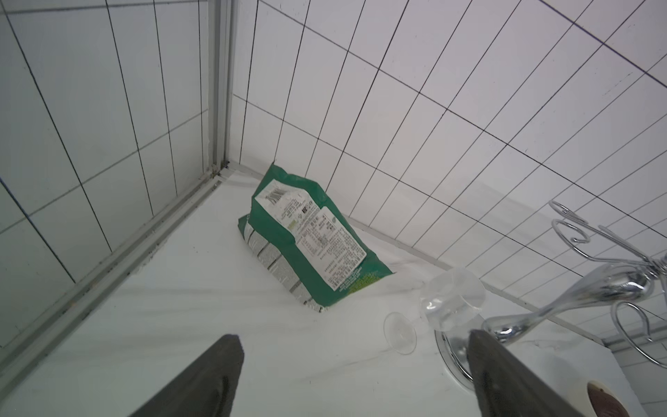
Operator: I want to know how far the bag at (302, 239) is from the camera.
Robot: Roughly 0.347m
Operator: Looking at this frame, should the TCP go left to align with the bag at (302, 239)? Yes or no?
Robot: Yes
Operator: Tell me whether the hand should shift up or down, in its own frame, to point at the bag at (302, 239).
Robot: Down
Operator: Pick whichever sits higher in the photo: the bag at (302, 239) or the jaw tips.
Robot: The bag at (302, 239)
